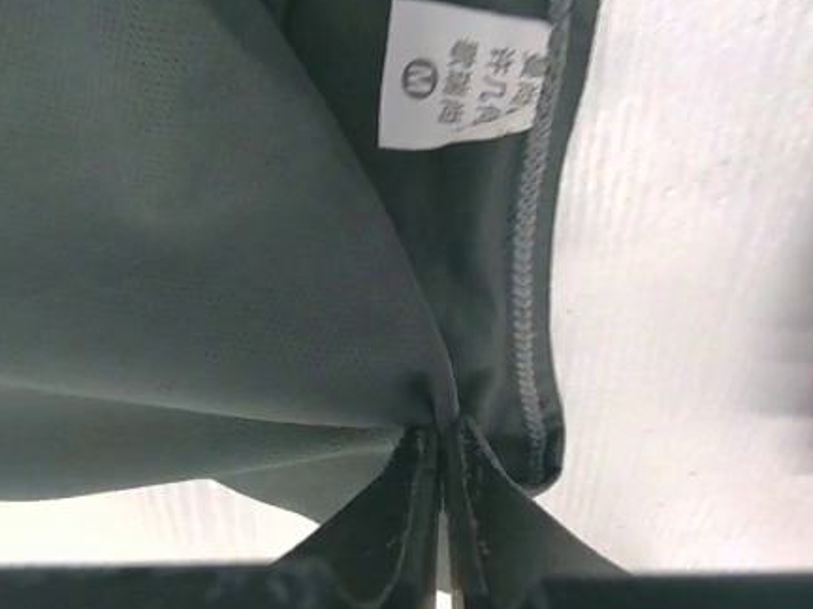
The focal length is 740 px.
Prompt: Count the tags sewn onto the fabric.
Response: One

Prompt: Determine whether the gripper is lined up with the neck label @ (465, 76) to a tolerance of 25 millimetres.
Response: no

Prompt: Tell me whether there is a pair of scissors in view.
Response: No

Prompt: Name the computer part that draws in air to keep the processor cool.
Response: The fan

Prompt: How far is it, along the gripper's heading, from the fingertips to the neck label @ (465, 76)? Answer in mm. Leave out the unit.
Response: 37

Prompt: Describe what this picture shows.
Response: A gripper is pinching a dark grey-green piece of fabric, which looks like a garment, over a pale surface.

